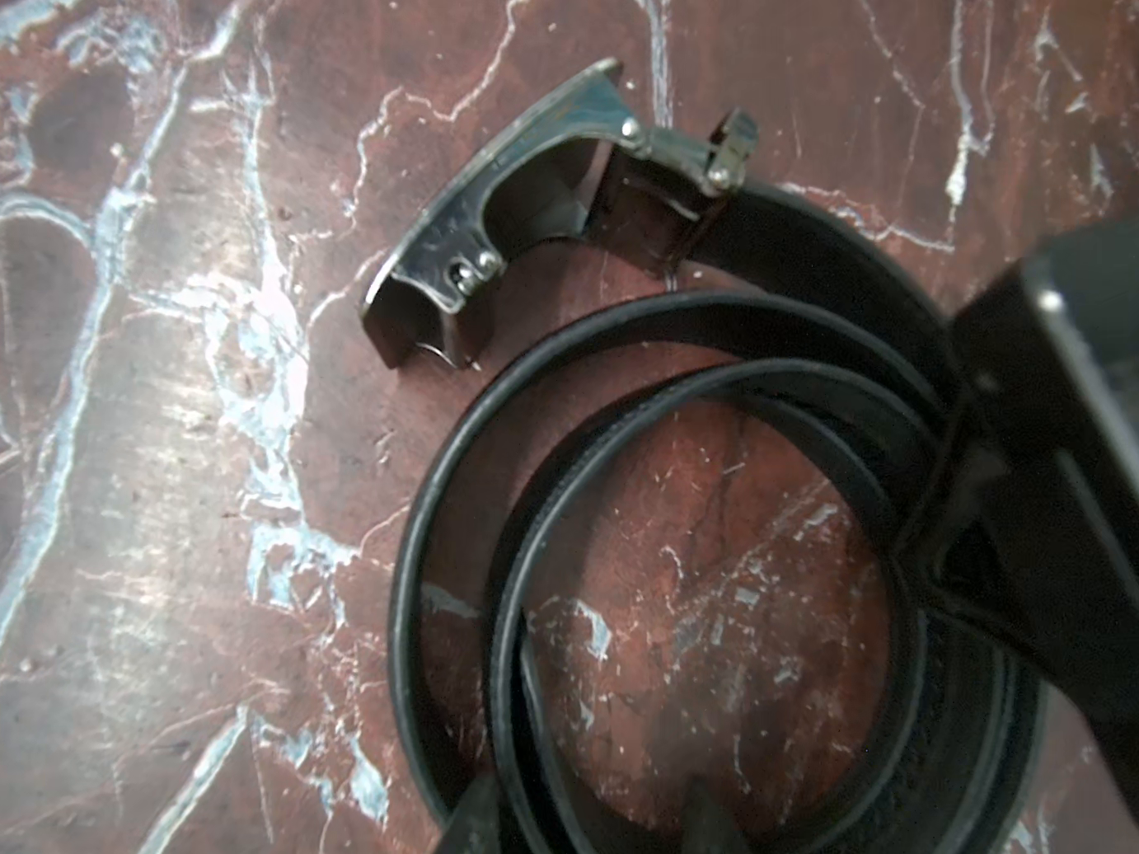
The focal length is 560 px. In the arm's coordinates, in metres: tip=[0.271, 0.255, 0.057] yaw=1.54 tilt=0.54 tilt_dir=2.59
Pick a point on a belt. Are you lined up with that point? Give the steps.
Belt: at (840, 368)
Going straight down, the gripper lands at: (537, 700)
Error right in the picture ≈ 0.060 m
Error up in the picture ≈ 0.076 m
Picture right, in the arm's axes = (cos(yaw), sin(yaw)) = (cos(1.54), sin(1.54)) = (0.031, 1.000)
Picture up, in the arm's axes = (-sin(yaw), cos(yaw)) = (-1.000, 0.031)
Move = error right × picture right + error up × picture up = 0.060 × (0.031, 1.000) + 0.076 × (-1.000, 0.031) = (-0.074, 0.062) m
Goal = tip + move = (0.271, 0.255) + (-0.074, 0.062) = (0.197, 0.317) m
Distance to move = √((-0.074)² + 0.062²) = 0.097 m
Lined up (within 0.02 m)? 0.097 ≥ 0.02, so no
